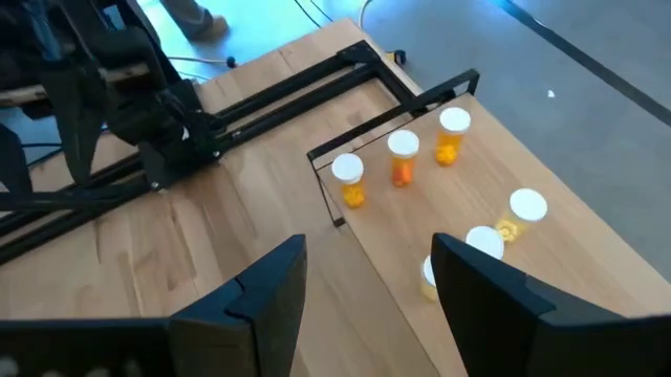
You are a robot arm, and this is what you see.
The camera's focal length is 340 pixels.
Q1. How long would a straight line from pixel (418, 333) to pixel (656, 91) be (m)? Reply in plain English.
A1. The segment joining pixel (418, 333) and pixel (656, 91) has a length of 1.920 m.

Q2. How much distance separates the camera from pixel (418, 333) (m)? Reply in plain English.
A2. The range from the camera to pixel (418, 333) is 0.275 m.

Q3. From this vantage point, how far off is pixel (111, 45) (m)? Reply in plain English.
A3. Pixel (111, 45) is at a depth of 0.251 m.

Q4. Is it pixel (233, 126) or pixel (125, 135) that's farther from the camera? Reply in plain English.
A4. As for pixel (233, 126) and pixel (125, 135), the farther away is pixel (233, 126).

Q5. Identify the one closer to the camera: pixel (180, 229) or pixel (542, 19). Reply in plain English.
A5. Of pixel (180, 229) and pixel (542, 19), nearest the camera position is pixel (180, 229).

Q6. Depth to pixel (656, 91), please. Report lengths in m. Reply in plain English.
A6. From the lens, pixel (656, 91) is about 1.516 m away.

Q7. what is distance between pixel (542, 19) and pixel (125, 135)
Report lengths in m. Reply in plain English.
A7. From pixel (542, 19) to pixel (125, 135) it is 2.115 m.

